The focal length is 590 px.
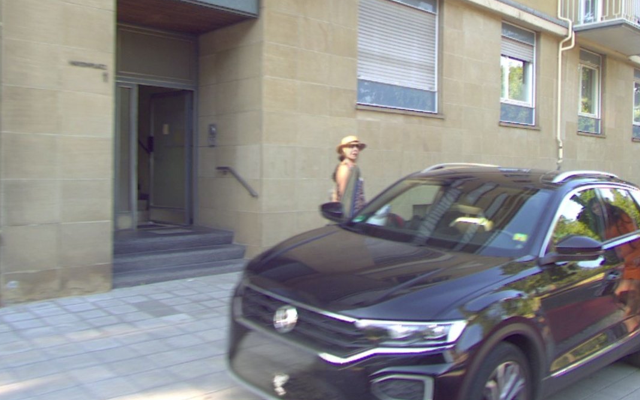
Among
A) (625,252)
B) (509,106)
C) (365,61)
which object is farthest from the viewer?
(509,106)

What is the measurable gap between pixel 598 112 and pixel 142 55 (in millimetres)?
13064

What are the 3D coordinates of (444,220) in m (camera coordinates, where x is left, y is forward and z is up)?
(-1.09, 5.35, -0.17)

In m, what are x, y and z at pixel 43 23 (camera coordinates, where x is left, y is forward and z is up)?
(2.85, 5.89, 1.75)

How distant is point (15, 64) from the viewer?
5714 millimetres

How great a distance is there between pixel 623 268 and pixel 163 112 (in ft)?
23.1

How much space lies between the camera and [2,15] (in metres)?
5.62

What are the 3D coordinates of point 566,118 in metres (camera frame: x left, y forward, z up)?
(-5.95, 14.79, 1.91)

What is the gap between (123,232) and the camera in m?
7.85

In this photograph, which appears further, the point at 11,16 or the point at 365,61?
the point at 365,61

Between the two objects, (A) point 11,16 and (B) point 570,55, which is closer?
(A) point 11,16

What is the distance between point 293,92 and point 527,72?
7854mm

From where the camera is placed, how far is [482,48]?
12.0 metres

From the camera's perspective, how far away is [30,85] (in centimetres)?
586

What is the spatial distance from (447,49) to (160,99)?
533cm

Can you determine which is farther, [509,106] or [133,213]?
[509,106]

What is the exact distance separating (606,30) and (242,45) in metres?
10.3

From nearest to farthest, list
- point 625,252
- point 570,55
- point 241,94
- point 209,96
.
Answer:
point 625,252 < point 241,94 < point 209,96 < point 570,55

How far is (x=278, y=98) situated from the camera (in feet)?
26.9

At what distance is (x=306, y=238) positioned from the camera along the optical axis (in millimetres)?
3965

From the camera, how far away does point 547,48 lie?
1399 cm

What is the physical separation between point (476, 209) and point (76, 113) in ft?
13.7

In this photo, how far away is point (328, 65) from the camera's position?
29.1 ft
